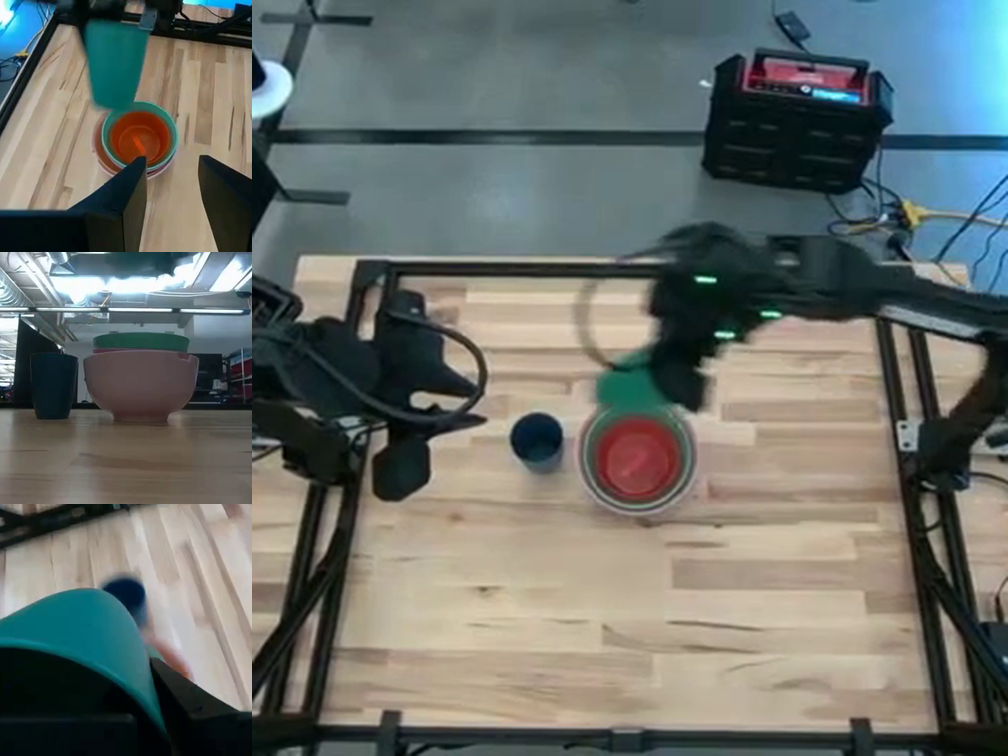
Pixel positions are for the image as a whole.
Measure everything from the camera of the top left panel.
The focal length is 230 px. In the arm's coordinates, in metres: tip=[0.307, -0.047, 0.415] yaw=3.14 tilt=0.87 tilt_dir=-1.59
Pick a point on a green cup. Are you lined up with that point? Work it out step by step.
Green cup: at (113, 63)
Going straight down, the gripper lands at: (149, 237)
Error right in the image: about -0.047 m
Error up in the image: about 0.163 m
Image right, in the arm's axes = (cos(yaw), sin(yaw)) = (cos(3.14), sin(3.14)) = (-1.000, 0.002)
Image up, in the arm's axes = (-sin(yaw), cos(yaw)) = (-0.002, -1.000)
Move = error right * image right + error up * image up = -0.047 * (-1.000, 0.002) + 0.163 * (-0.002, -1.000) = (0.047, -0.163) m
New position = tip + move = (0.307, -0.047) + (0.047, -0.163) = (0.354, -0.210) m
Distance to move = sqrt(0.047^2 + (-0.163)^2) = 0.170 m
Lined up (within 0.02 m)? 0.170 >= 0.02, so no
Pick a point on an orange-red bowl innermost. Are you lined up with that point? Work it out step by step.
Orange-red bowl innermost: at (139, 137)
Going straight down, the gripper lands at: (149, 237)
Error right in the image: about -0.022 m
Error up in the image: about 0.202 m
Image right, in the arm's axes = (cos(yaw), sin(yaw)) = (cos(3.14), sin(3.14)) = (-1.000, 0.002)
Image up, in the arm's axes = (-sin(yaw), cos(yaw)) = (-0.002, -1.000)
Move = error right * image right + error up * image up = -0.022 * (-1.000, 0.002) + 0.202 * (-0.002, -1.000) = (0.022, -0.202) m
New position = tip + move = (0.307, -0.047) + (0.022, -0.202) = (0.329, -0.249) m
Distance to move = sqrt(0.022^2 + (-0.202)^2) = 0.203 m
Lined up (within 0.02 m)? 0.203 >= 0.02, so no
